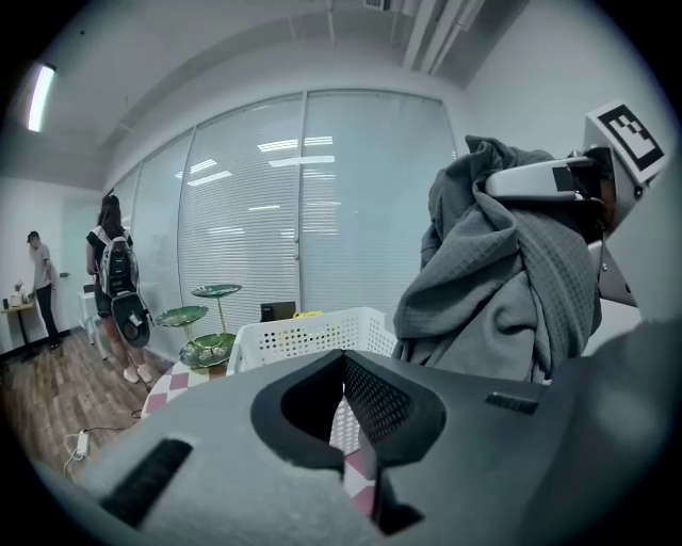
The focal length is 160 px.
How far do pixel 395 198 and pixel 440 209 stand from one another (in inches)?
34.60

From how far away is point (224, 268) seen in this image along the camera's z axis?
3.216 feet

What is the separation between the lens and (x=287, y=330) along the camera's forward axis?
37.7 cm

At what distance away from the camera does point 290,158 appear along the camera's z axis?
0.894 metres

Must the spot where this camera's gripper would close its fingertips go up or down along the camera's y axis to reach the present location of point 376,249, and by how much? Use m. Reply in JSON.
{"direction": "up", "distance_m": 0.191}

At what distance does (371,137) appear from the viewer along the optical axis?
34.18 inches

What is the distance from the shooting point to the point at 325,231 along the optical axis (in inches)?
36.80

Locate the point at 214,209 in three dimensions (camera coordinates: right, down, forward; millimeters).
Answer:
(-914, -454, 944)

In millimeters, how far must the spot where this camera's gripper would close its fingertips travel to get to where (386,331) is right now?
309

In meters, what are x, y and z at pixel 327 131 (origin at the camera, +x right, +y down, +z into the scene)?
(-0.089, -0.943, 0.872)

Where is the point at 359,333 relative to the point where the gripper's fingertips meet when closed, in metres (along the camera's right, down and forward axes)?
(0.047, 0.128, 0.345)

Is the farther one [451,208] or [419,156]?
[419,156]

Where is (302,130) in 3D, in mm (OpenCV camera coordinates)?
(-265, -966, 869)

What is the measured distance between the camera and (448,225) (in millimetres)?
141

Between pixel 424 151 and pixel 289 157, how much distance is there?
90.7 centimetres

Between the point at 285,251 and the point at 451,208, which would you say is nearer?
the point at 451,208

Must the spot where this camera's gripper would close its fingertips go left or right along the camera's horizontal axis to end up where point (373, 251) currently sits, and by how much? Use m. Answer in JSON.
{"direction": "right", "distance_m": 0.185}

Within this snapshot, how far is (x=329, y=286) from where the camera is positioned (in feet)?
3.165

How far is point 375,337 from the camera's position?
0.417 m

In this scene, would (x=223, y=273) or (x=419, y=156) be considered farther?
(x=223, y=273)

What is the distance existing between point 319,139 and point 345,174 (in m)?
0.328

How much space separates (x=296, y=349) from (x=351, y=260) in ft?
2.113

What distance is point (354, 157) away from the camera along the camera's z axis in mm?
886

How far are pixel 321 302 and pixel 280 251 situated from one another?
404 mm

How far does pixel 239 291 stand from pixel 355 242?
843 mm
